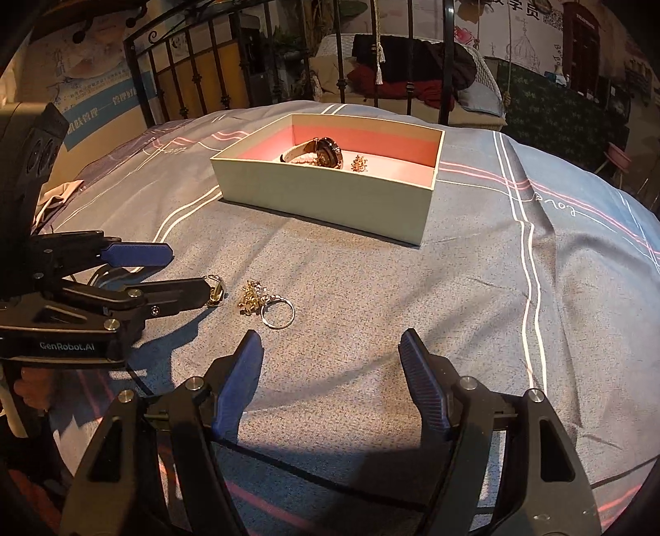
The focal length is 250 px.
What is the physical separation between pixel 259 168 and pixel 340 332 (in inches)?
5.62

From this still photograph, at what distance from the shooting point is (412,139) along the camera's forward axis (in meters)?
0.25

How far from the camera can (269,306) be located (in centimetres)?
14.6

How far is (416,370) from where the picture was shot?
8.8 cm

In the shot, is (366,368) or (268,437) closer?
(268,437)

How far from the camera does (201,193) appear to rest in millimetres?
245

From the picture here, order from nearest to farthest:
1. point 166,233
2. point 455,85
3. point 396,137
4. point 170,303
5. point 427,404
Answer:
point 427,404
point 170,303
point 166,233
point 396,137
point 455,85

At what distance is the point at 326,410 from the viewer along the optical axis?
98 mm

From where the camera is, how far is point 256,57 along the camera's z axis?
1032 millimetres

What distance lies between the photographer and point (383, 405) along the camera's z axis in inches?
3.84

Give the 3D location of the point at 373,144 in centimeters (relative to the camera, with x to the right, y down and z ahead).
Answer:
(5.3, -14.7, 27.7)

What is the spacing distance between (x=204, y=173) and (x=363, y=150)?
0.20 metres

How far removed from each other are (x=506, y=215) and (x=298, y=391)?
0.23 metres

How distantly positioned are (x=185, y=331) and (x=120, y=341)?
0.07 meters

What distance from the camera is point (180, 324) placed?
136mm

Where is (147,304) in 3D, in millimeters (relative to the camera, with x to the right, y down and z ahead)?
(-85, 17, 96)

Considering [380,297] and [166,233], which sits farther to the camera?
[166,233]

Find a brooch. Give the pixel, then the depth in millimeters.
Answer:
[357, 163], 261 millimeters
